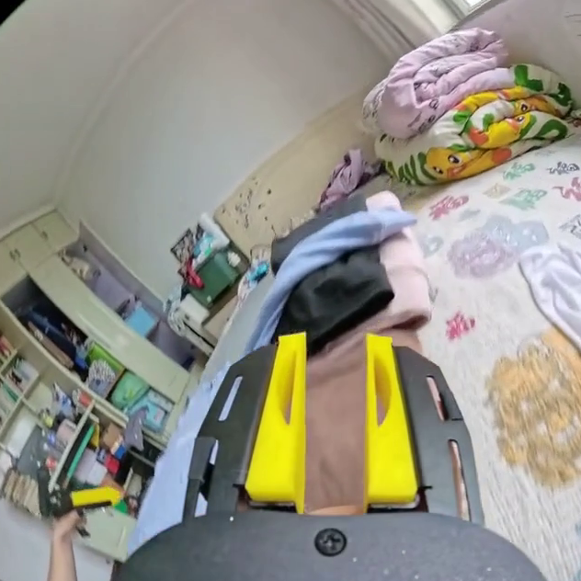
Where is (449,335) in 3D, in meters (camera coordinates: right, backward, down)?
(0.224, -0.319, 0.056)

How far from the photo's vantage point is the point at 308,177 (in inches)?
76.81

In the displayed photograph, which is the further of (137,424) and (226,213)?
(226,213)

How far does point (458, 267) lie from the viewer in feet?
1.338

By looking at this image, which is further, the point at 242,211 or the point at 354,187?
the point at 242,211

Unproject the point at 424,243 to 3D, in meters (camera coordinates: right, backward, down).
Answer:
(0.308, -0.562, -0.122)

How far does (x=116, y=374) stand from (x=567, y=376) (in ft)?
8.872

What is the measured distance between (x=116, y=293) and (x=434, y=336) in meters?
3.070

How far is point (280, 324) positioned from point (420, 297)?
0.787 ft

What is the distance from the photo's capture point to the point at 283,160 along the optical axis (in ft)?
6.426

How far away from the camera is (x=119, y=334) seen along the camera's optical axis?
2262mm

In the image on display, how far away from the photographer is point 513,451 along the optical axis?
0.153 m

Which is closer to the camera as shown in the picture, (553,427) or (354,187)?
(553,427)

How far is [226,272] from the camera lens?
6.978 ft

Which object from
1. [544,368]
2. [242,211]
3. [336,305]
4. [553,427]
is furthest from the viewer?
[242,211]

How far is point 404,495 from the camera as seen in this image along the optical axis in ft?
0.149

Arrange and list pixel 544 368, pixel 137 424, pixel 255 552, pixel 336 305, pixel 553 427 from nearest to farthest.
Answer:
pixel 255 552 < pixel 553 427 < pixel 544 368 < pixel 336 305 < pixel 137 424

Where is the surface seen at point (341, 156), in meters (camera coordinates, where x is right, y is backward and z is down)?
(0.343, -1.840, -1.016)

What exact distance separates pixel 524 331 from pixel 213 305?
86.31 inches

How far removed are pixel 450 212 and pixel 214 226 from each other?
6.513 feet

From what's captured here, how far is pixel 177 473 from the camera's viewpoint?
1.874 ft

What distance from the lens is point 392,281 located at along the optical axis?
0.334 meters

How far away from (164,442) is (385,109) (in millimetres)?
2623
